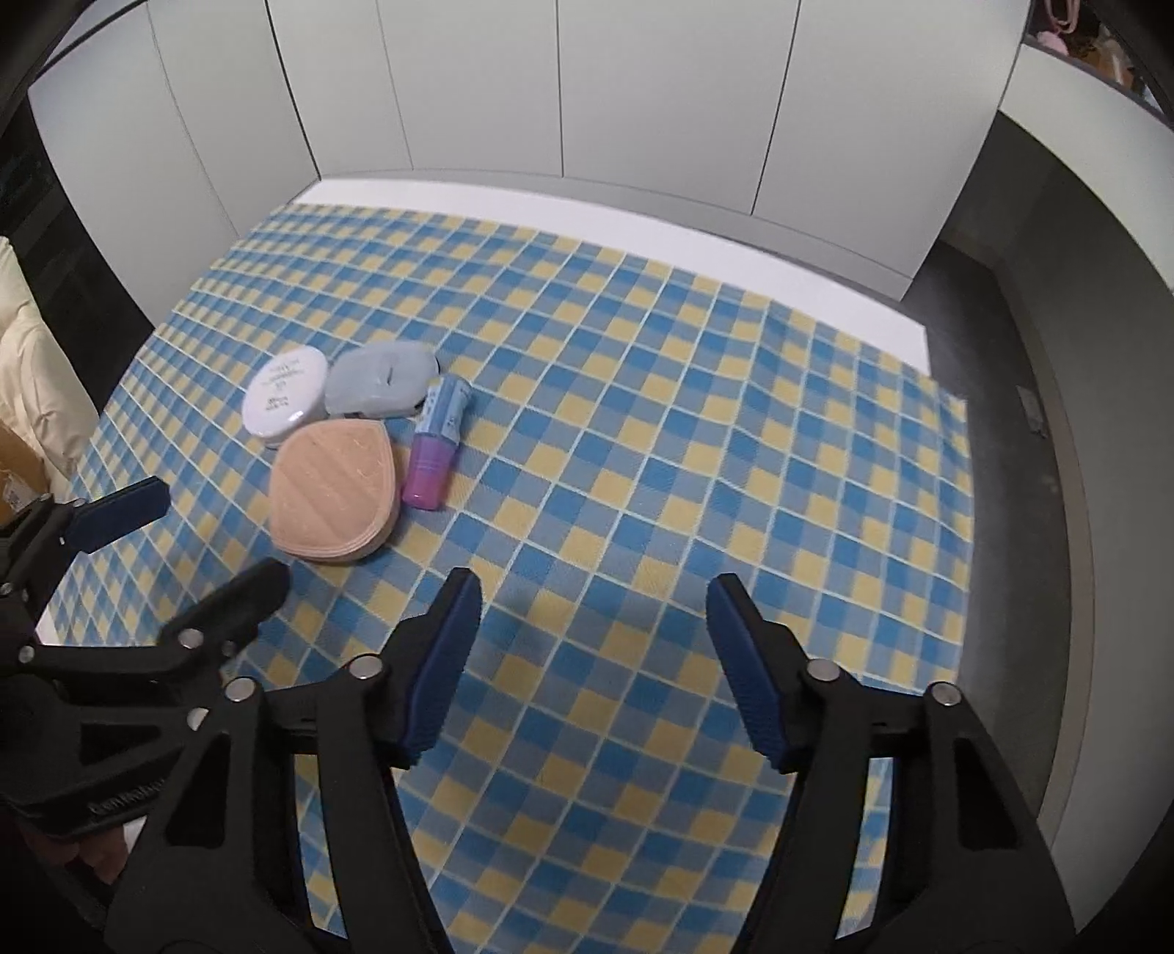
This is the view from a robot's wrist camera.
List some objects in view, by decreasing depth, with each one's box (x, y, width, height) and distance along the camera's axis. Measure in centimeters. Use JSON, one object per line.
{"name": "checkered tablecloth", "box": [51, 205, 921, 749], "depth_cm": 19.1}
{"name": "white round container", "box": [241, 346, 87, 102], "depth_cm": 18.3}

